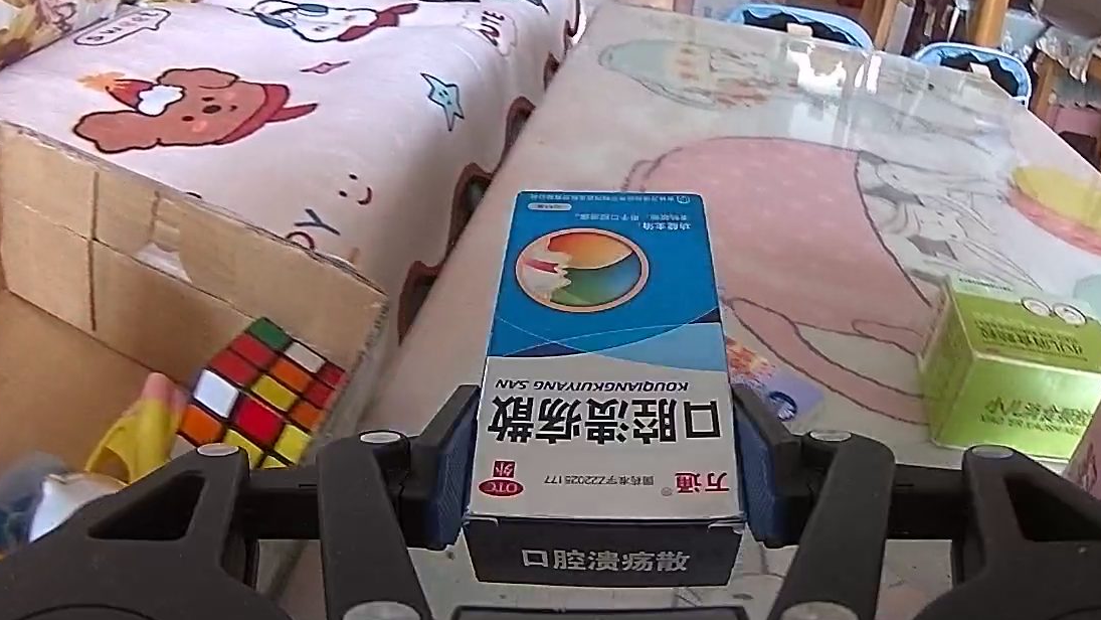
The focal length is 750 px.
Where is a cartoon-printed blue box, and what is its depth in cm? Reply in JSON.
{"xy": [604, 445], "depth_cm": 11.8}
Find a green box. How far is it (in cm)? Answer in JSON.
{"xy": [1018, 363], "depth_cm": 25.1}
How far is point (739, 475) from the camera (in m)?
0.112
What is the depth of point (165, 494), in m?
0.078
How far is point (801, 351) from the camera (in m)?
0.324
